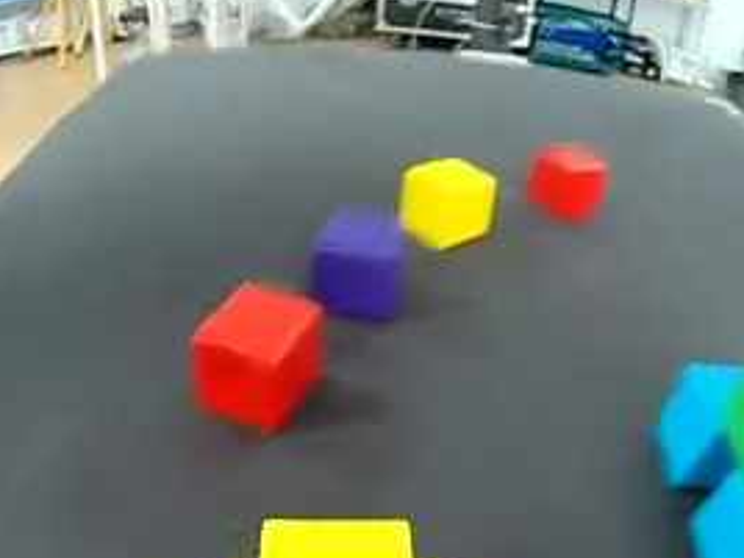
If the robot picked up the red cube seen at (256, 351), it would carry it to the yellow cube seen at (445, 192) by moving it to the right in the frame.
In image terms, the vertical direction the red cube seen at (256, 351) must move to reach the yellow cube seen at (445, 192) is up.
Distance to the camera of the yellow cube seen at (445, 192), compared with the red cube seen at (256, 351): farther.
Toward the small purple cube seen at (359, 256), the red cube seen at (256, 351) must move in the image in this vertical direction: up.
